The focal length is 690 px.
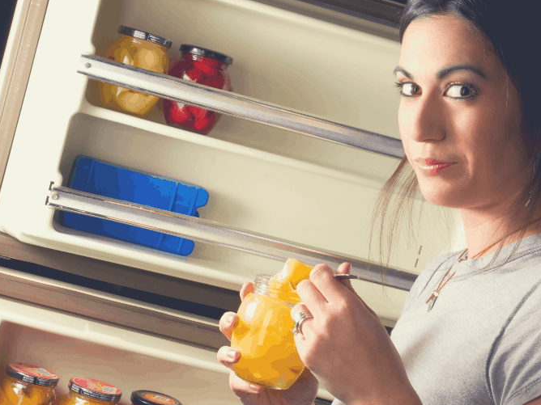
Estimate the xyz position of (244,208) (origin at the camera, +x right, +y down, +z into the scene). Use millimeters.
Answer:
(-54, 13, 1396)

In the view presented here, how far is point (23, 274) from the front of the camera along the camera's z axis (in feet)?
3.97

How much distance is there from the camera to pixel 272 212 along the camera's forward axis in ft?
4.61

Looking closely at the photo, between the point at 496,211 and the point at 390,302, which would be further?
the point at 390,302

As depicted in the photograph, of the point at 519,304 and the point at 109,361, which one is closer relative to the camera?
the point at 519,304

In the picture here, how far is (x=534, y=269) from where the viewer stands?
0.73 metres

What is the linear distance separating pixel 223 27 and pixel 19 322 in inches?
26.5

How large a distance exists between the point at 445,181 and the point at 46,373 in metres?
0.82

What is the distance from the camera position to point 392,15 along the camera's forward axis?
123 centimetres

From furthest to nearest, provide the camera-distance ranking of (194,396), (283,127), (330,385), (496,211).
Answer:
(194,396), (283,127), (496,211), (330,385)

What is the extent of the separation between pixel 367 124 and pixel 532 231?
675 millimetres

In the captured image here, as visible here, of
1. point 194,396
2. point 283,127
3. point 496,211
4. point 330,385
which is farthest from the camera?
point 194,396

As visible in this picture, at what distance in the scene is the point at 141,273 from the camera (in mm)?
1249

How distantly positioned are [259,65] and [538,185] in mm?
715

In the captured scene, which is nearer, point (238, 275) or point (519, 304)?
point (519, 304)

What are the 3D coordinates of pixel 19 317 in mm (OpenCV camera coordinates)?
(-447, 205, 1201)

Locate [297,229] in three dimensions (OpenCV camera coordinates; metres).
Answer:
(0.05, 0.06, 1.41)

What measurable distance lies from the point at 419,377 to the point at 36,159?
0.75 m

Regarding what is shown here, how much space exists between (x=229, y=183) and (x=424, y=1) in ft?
2.12

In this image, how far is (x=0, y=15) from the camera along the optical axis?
4.47 ft

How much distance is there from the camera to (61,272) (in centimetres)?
140

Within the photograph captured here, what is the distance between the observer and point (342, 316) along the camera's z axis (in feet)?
2.29

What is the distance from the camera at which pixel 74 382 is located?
1209 millimetres
